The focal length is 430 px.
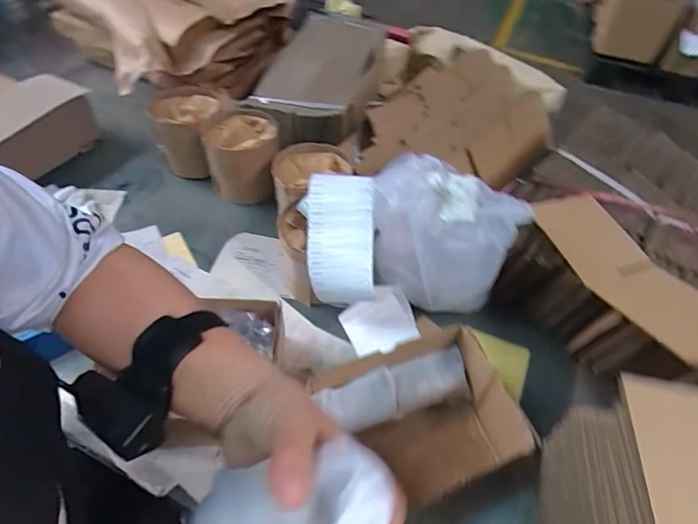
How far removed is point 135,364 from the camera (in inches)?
12.71

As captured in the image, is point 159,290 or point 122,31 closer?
point 159,290

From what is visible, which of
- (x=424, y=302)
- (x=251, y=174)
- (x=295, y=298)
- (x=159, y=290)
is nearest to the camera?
(x=159, y=290)

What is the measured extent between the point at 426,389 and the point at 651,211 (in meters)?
0.405

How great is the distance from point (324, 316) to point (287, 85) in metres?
0.540

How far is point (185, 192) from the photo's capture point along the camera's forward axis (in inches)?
31.96

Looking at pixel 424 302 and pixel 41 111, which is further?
pixel 41 111

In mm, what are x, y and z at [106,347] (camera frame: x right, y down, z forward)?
(-179, 64, 334)

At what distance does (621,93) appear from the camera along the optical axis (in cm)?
230.6

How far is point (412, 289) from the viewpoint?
0.586 meters

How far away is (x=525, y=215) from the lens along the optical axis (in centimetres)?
47.3

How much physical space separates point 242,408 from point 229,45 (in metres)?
0.776

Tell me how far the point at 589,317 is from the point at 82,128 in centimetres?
92.0

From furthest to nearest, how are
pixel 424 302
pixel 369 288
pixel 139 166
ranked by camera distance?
pixel 139 166 → pixel 424 302 → pixel 369 288

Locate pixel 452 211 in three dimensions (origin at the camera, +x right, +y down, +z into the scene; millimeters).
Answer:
(121, -58, 497)

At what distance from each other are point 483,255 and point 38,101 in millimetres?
894

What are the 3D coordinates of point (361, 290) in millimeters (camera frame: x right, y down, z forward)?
(17, 35, 523)

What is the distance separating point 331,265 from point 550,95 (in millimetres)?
725

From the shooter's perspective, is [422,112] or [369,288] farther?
[422,112]

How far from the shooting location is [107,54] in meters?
1.049

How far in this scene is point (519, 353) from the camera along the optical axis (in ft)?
1.876

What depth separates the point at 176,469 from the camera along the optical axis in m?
0.488

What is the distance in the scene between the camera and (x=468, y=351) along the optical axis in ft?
1.659
